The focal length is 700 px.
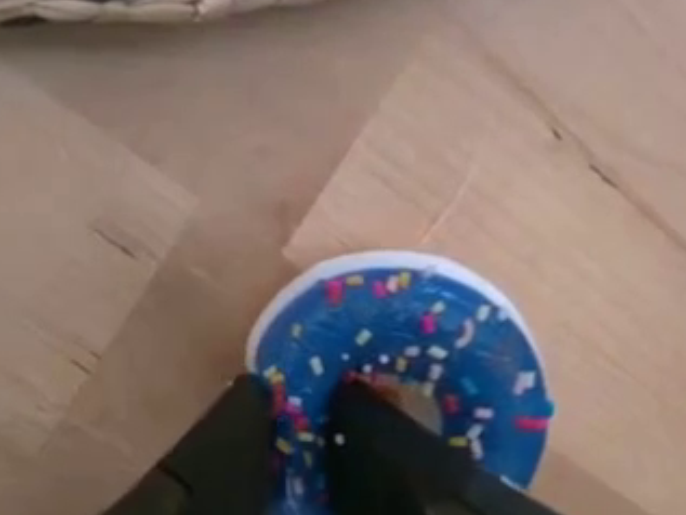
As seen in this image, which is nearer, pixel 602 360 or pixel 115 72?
pixel 115 72

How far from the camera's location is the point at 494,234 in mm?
128

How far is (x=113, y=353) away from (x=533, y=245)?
7.6 cm

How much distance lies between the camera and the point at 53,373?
99 mm

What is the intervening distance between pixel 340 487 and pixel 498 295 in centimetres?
3.9

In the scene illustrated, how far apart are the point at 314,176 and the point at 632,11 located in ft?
0.21

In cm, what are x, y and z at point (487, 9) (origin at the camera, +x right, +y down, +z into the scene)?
(2.3, -4.0, 11.9)

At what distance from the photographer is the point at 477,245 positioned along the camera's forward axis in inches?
4.98

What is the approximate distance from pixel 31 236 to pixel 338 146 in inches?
1.94

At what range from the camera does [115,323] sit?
0.334 feet

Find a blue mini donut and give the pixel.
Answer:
(410, 392)

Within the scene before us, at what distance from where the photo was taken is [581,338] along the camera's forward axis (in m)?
0.14

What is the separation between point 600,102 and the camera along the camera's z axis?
0.433 ft

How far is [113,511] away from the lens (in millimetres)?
59

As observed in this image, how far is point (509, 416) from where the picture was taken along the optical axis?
0.364ft

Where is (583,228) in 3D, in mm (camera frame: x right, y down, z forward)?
(43, -5, 135)

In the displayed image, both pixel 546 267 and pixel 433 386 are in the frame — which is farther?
pixel 546 267

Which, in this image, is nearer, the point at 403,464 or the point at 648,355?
the point at 403,464
